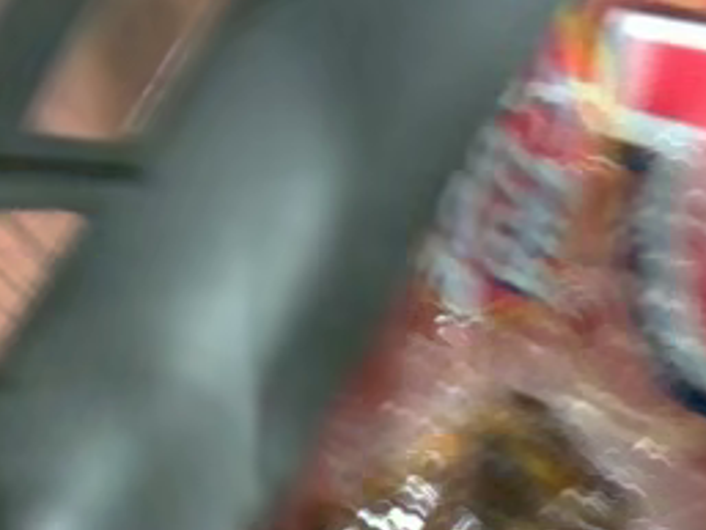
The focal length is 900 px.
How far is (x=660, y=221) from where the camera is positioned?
0.086m

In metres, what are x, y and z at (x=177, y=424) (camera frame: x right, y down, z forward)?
(-0.023, 0.021, 0.123)

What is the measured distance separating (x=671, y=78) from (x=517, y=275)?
0.084 feet

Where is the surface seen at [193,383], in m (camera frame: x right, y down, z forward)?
(-0.020, 0.016, 0.121)

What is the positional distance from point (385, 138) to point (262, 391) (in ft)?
0.119

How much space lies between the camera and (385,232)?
106 mm

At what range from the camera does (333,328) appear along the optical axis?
0.361 feet

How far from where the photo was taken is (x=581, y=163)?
91mm

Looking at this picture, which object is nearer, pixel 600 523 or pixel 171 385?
pixel 600 523

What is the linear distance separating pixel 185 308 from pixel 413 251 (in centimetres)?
3.3

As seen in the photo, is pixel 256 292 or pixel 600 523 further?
pixel 256 292

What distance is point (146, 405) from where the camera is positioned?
0.124 meters

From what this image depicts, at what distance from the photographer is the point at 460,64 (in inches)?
3.91

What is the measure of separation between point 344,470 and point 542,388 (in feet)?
0.088

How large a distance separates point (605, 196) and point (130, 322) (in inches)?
2.60

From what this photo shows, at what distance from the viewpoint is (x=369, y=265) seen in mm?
107

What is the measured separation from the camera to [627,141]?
3.45 inches

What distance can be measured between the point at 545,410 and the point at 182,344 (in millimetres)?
50

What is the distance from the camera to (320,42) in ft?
0.349

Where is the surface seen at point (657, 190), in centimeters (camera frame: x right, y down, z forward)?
(3.1, -0.8, 8.6)
